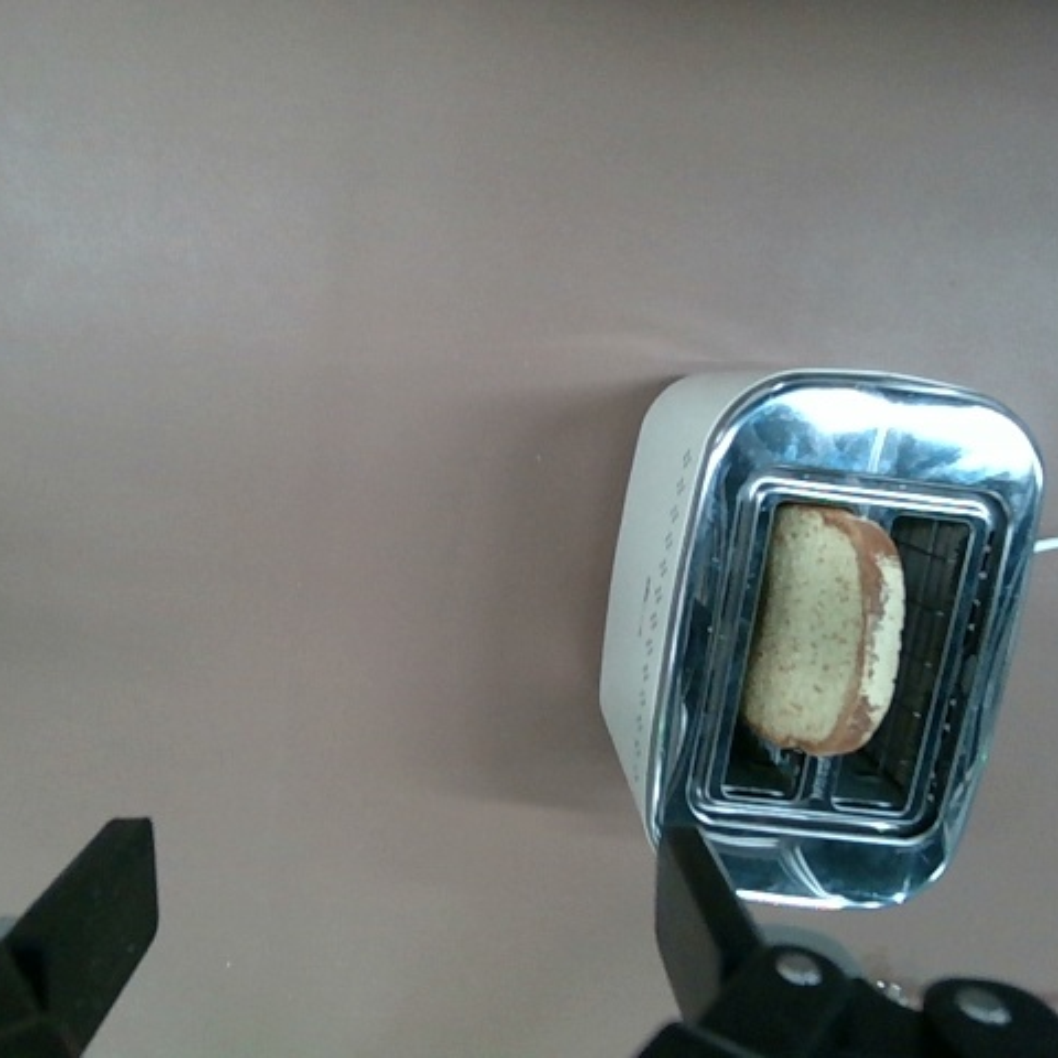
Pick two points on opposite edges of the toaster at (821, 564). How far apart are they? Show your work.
True size ≈ 24.6 cm
Endpoints: (766, 901), (854, 370)
Apparent size = sqrt((854 - 766)^2 + (901 - 370)^2) = 538 px
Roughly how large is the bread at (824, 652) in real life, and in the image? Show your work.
True size ≈ 10.2 cm
Endpoints: (807, 753), (849, 512)
Apparent size = sqrt((849 - 807)^2 + (753 - 512)^2) = 245 px
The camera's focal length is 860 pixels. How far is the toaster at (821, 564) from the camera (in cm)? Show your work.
Distance = focal length * true size / apparent size = 860 * 24.6 / 538 = 39.3 cm
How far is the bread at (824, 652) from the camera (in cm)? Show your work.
Distance = focal length * true size / apparent size = 860 * 10.2 / 245 = 35.8 cm
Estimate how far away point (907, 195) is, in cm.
51.3
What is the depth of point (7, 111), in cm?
50.5
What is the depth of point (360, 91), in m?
0.50
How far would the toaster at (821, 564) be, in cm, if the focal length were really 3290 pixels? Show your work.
Distance = focal length * true size / apparent size = 3290 * 24.6 / 538 = 150.4 cm
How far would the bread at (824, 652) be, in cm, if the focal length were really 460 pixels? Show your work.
Distance = focal length * true size / apparent size = 460 * 10.2 / 245 = 19.2 cm
